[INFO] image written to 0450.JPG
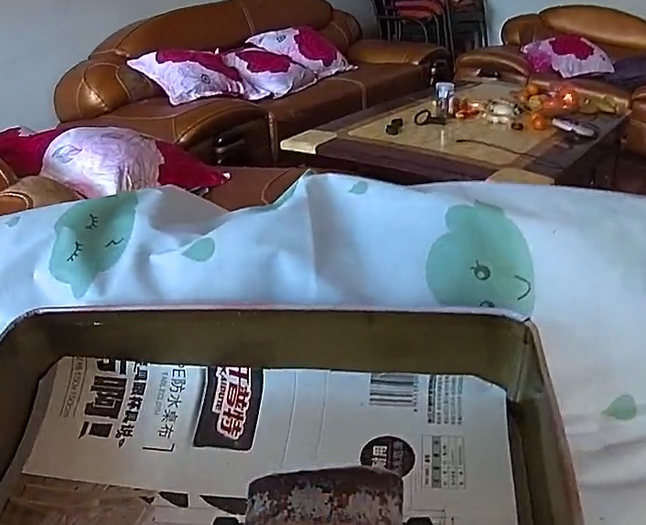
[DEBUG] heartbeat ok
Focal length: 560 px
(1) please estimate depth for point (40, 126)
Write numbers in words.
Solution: Eight feet
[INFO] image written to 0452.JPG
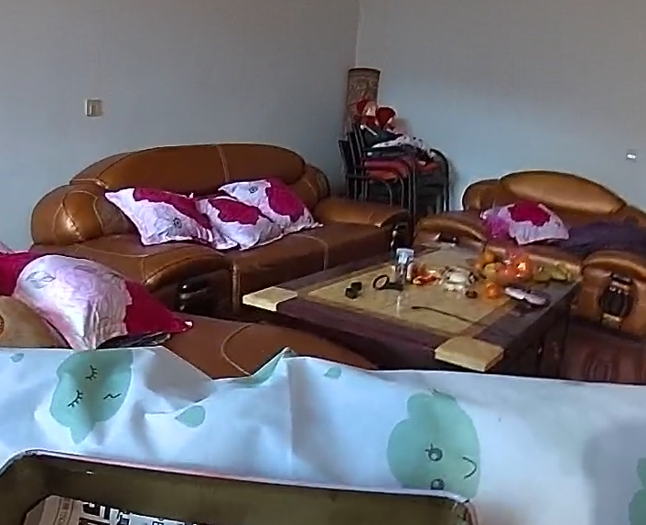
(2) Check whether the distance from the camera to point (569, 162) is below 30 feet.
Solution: Yes
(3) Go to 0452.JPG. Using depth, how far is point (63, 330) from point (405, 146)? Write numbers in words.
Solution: Eleven feet
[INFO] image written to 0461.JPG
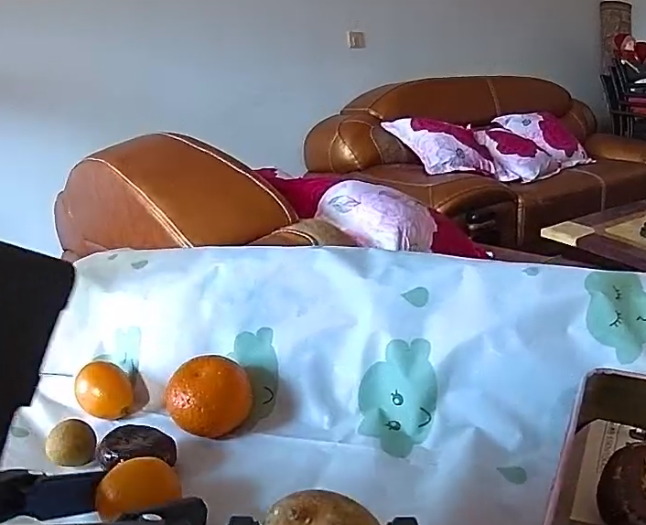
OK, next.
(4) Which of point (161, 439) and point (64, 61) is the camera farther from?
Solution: Point (64, 61)
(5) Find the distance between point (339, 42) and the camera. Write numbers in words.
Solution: Nine feet
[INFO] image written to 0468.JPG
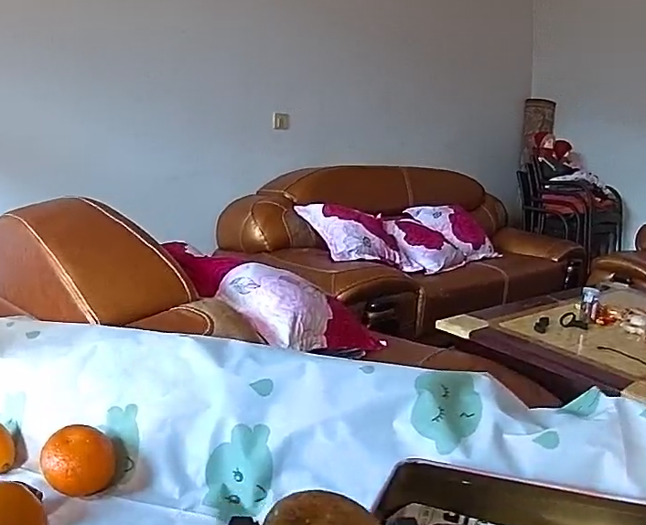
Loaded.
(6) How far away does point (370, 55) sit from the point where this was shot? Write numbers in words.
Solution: Eleven feet
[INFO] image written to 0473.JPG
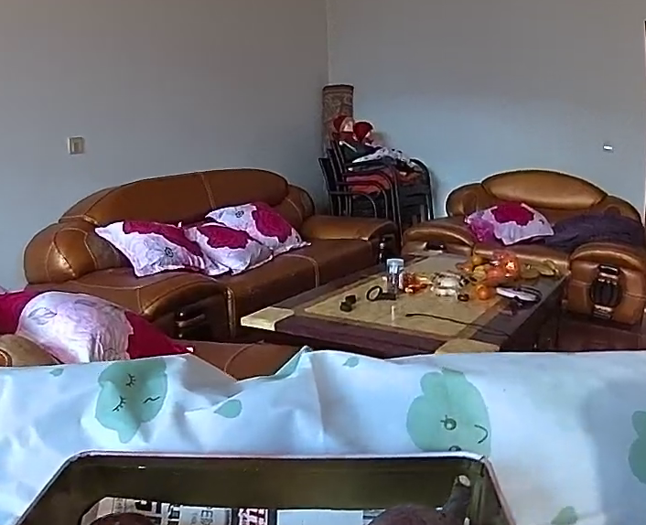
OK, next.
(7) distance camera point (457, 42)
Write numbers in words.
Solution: Fourteen feet
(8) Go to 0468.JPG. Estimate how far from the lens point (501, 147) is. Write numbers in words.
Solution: Fourteen feet
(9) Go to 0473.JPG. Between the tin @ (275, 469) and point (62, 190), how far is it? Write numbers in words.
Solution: Nine feet
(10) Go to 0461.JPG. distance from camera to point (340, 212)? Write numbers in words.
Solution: Five feet
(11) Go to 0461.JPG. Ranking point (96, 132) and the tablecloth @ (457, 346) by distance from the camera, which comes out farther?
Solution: Point (96, 132)
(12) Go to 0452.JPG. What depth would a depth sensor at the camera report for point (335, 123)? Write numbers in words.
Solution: Fifteen feet
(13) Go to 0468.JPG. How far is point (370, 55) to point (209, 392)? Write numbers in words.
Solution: Eleven feet
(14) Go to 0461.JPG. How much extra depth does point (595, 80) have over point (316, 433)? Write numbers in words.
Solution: Twelve feet
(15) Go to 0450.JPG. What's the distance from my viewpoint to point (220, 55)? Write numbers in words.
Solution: Eight feet
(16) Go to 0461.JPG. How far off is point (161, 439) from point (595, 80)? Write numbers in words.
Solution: Fifteen feet
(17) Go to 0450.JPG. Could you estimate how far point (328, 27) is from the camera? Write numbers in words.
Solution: Eleven feet
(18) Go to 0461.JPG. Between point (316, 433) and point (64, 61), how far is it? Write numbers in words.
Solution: Eight feet
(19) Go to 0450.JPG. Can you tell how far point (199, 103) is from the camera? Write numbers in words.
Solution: Seven feet
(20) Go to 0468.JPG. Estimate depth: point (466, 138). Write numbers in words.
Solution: Thirteen feet
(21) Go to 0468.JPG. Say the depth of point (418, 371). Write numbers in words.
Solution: One foot
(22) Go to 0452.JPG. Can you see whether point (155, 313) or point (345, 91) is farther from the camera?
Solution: Point (345, 91)
